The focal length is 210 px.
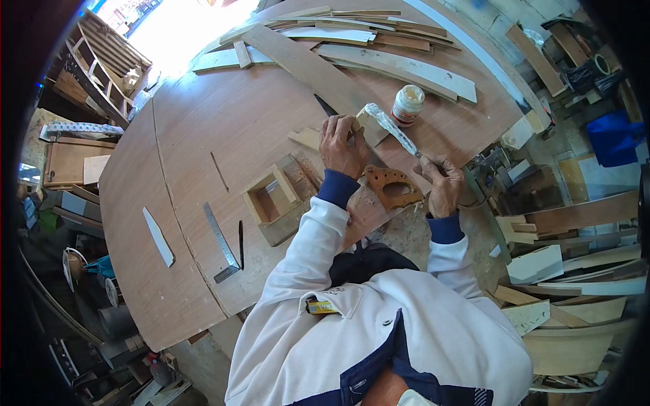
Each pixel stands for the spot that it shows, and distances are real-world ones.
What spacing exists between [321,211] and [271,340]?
22.0 cm

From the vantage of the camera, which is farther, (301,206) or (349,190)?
(301,206)

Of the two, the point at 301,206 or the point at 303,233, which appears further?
the point at 301,206

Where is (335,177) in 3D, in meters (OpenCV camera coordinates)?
(-0.002, -0.057, 0.358)

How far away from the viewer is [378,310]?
0.27m

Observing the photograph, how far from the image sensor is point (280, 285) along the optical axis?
33.7 cm

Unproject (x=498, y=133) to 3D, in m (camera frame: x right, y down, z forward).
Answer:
(0.605, -0.288, 0.564)

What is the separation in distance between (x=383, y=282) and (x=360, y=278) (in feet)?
0.30

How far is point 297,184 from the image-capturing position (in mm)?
545

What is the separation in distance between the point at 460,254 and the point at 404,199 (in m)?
0.25

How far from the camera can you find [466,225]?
133.5 cm

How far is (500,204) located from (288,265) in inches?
66.27

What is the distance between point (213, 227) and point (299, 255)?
428 millimetres

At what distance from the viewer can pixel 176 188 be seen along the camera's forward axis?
63.1 cm

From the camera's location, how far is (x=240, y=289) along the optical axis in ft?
1.89

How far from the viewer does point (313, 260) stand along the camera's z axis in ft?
1.14

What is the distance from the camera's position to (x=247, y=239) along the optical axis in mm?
588

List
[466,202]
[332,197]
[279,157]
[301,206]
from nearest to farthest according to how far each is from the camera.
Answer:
[332,197]
[301,206]
[279,157]
[466,202]

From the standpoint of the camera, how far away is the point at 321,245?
0.36 m

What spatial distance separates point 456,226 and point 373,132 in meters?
0.36

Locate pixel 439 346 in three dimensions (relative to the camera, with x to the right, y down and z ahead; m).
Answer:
(0.108, 0.143, 0.164)

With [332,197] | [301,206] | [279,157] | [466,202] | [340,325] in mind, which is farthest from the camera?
[466,202]

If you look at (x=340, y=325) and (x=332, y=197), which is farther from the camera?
(x=332, y=197)
